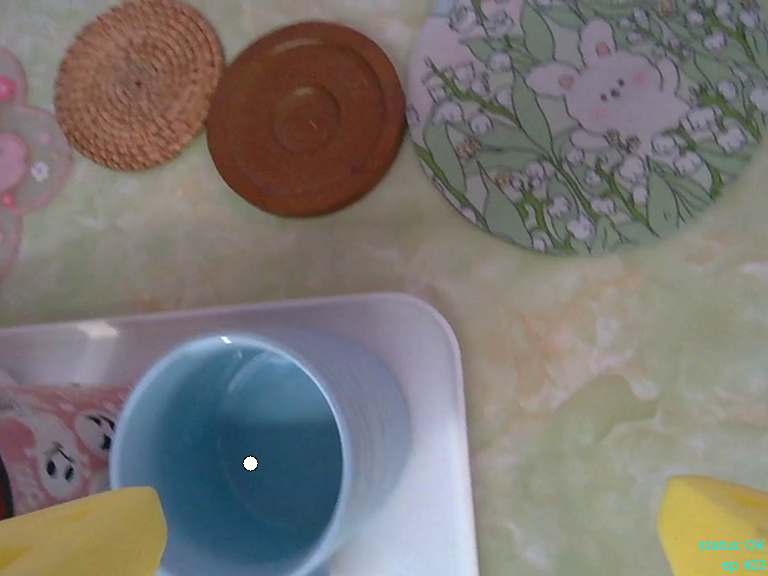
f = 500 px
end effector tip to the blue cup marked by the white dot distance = 17.9 cm
